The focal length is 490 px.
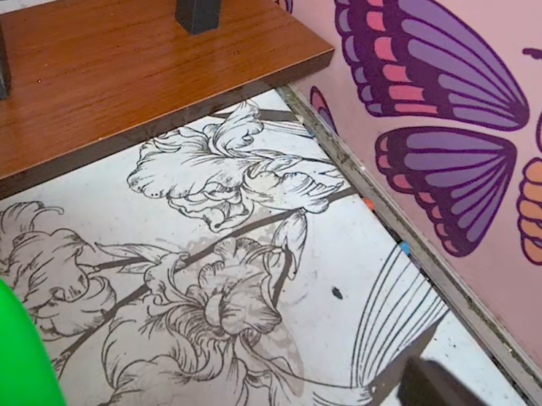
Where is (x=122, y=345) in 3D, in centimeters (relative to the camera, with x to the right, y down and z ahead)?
(-6.7, 5.8, 22.1)

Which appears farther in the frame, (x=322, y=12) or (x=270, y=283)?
(x=322, y=12)

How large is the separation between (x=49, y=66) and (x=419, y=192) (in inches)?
10.06

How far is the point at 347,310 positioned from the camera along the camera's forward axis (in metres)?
0.26

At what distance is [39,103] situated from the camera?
10.86 inches

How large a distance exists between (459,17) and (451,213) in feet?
0.36

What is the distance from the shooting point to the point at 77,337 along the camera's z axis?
8.58 inches

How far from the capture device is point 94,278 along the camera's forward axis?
0.772ft

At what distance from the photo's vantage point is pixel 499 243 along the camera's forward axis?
0.31 meters

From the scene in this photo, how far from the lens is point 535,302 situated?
0.31 meters

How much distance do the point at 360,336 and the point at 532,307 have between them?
11.2 cm

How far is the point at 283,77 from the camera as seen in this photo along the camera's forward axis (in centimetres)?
35.3

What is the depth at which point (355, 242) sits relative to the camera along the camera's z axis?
0.28 meters

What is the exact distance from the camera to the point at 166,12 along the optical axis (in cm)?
36.0

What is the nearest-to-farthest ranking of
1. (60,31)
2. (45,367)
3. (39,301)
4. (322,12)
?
1. (45,367)
2. (39,301)
3. (60,31)
4. (322,12)

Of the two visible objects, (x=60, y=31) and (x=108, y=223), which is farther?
(x=60, y=31)

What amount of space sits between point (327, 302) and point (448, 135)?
0.412 feet

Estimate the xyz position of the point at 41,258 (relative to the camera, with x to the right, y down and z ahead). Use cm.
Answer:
(-11.5, 2.6, 23.4)

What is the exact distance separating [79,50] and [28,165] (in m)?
0.10

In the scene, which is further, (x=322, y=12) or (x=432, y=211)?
(x=322, y=12)

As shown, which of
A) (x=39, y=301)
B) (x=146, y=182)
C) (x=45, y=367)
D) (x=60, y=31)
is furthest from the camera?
(x=60, y=31)

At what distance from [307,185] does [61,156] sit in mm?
144

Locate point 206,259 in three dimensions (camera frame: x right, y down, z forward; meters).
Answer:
(-0.035, 0.026, 0.257)
